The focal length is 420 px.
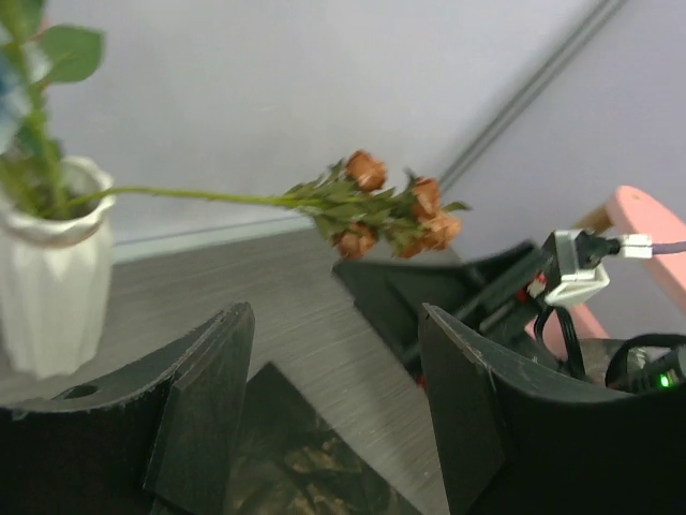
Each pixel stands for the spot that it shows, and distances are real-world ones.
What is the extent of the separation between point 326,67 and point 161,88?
192 millimetres

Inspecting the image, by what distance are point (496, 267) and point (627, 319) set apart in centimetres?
65.6

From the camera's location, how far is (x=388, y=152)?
28.97 inches

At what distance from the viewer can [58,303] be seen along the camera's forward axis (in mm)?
317

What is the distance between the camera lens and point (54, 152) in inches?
10.51

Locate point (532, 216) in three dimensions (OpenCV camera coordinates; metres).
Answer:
(0.372, -0.086, 0.828)

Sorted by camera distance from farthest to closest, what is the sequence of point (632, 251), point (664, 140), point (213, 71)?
1. point (664, 140)
2. point (213, 71)
3. point (632, 251)

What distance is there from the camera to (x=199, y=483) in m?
0.095

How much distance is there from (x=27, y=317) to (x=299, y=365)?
321 millimetres

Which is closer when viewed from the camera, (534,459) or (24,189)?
(534,459)

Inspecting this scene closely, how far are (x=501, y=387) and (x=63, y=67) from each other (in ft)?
0.892

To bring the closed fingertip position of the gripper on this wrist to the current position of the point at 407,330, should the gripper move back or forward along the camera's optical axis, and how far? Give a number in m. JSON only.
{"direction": "forward", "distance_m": 0.093}

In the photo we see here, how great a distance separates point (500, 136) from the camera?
843 mm

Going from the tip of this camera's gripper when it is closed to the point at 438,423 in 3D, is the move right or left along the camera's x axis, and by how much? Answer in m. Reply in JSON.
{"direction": "right", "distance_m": 0.031}

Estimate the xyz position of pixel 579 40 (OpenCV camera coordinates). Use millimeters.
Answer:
(397, -371, 702)

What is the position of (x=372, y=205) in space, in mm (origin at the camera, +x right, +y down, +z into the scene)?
(24, -46, 357)

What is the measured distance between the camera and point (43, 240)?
0.896 feet

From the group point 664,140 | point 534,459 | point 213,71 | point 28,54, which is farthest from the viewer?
point 664,140

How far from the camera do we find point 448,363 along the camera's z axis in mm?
110

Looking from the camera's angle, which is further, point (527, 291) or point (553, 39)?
point (553, 39)

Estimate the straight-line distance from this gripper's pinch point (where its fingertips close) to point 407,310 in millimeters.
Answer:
107

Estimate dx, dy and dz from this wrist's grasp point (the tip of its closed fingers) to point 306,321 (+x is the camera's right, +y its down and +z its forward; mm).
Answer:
(-52, 71, 466)

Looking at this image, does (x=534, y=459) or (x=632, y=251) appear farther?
(x=632, y=251)

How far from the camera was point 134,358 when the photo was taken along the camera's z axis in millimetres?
470

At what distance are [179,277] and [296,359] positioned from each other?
0.191m

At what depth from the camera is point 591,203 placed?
0.749 m

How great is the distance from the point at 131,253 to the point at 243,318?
0.472 meters
